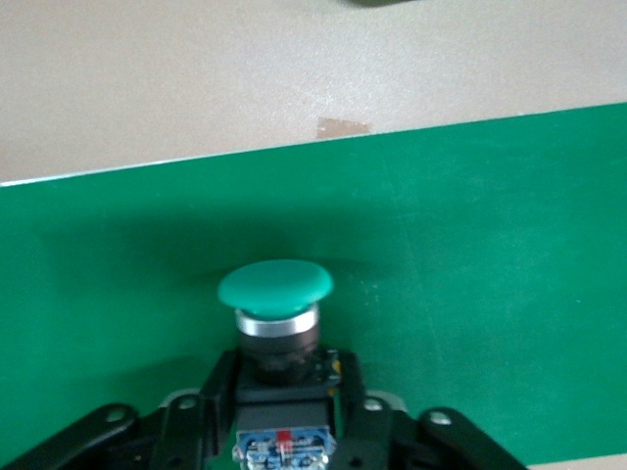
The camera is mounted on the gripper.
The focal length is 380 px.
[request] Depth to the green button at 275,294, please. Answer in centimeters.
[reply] The camera is 13 centimetres from the green button at 275,294.
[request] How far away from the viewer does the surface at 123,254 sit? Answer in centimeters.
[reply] It's roughly 15 centimetres from the lens.
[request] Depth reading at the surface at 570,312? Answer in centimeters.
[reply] Depth: 15 centimetres.
